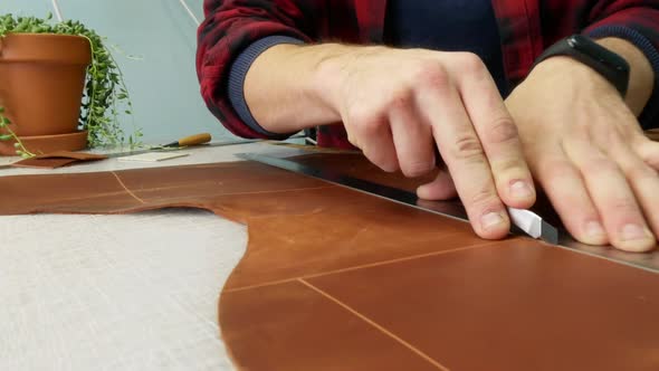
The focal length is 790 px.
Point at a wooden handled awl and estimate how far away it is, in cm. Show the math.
Position in the image: (191, 140)
Edges: (163, 145), (210, 136)
Apparent size = √((210 − 163)² + (145 − 136)²) = 48 px
True size ≈ 6.7 cm
Distance from the camera = focal length × true size / apparent size = 790 × 6.7 / 48 = 110.3 cm
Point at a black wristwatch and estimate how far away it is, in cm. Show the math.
Position in the image: (592, 59)
Edges: (554, 44), (628, 75)
Apparent size = √((628 − 554)² + (75 − 44)²) = 80 px
True size ≈ 6.6 cm
Distance from the camera = focal length × true size / apparent size = 790 × 6.6 / 80 = 65.2 cm
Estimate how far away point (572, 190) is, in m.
0.549
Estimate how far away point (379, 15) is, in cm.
93.6
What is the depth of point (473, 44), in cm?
93.6
